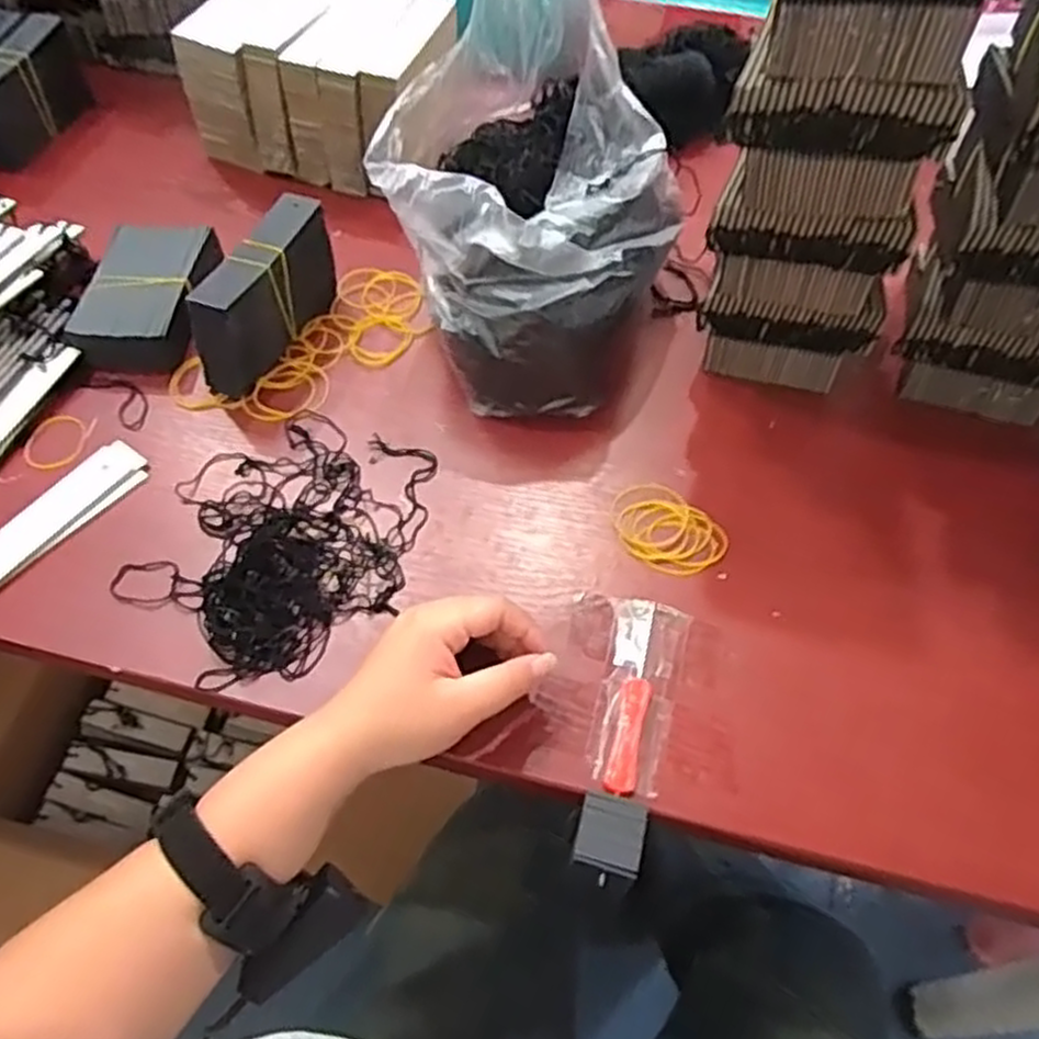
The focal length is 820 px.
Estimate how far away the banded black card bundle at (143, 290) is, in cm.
62.4
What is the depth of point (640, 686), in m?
0.457
